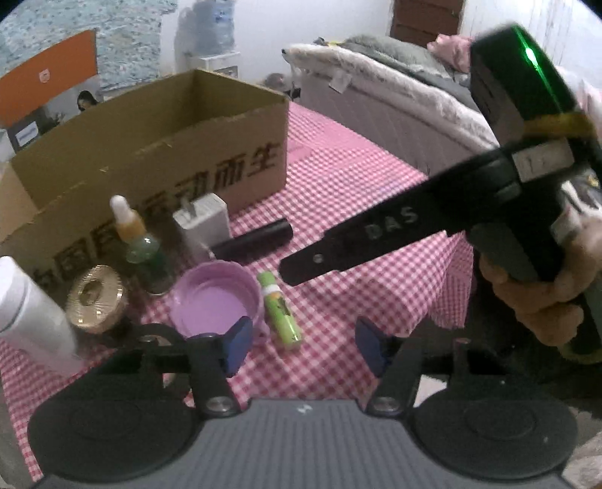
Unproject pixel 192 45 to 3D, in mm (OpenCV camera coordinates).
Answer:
(-699, -1325, 1297)

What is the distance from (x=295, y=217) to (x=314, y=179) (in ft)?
0.230

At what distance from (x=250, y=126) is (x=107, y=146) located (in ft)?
0.791

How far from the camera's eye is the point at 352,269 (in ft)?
0.774

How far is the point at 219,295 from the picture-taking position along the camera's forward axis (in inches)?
8.24

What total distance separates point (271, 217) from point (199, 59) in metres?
1.677

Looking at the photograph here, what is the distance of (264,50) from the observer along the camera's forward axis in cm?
168.4

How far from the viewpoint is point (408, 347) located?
0.089 m

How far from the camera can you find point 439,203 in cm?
9.6

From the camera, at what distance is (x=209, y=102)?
33.8 cm

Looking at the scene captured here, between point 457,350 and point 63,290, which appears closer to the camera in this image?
point 457,350

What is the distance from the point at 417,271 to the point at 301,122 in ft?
0.978

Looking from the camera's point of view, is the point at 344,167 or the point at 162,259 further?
the point at 344,167

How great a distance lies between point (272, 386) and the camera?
0.172 metres

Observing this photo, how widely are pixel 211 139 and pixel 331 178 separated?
0.159 metres

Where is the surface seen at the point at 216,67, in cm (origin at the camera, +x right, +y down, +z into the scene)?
(-53.5, -115.1, 136.8)

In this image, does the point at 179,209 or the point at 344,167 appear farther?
the point at 344,167

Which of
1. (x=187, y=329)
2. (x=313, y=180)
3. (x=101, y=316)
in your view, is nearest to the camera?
(x=101, y=316)

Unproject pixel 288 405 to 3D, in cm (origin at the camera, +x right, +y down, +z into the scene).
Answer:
(-0.4, 3.5, 6.1)

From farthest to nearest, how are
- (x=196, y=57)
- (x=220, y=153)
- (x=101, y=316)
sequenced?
(x=196, y=57), (x=220, y=153), (x=101, y=316)

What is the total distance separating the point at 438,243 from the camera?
10.21 inches

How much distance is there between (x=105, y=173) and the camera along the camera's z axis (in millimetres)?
148

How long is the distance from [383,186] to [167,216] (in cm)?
23.5
